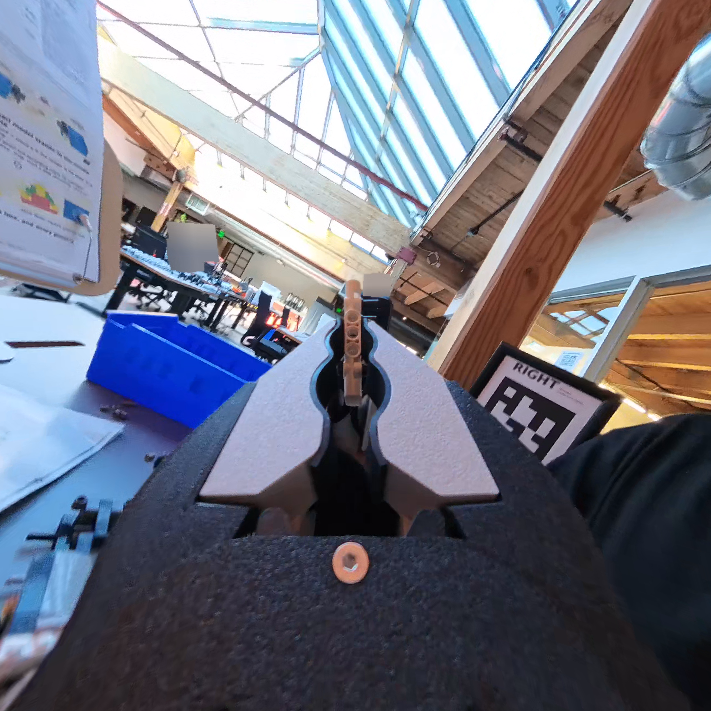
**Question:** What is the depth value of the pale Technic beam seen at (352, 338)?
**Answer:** 12.7 cm.

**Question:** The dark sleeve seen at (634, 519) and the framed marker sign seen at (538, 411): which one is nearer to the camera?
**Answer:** The dark sleeve.

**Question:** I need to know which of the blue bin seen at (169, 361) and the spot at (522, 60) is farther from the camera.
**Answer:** The spot at (522, 60).

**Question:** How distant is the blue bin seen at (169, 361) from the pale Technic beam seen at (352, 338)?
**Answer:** 39.6 cm.

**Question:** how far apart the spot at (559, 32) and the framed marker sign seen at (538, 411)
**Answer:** 291.3 cm.

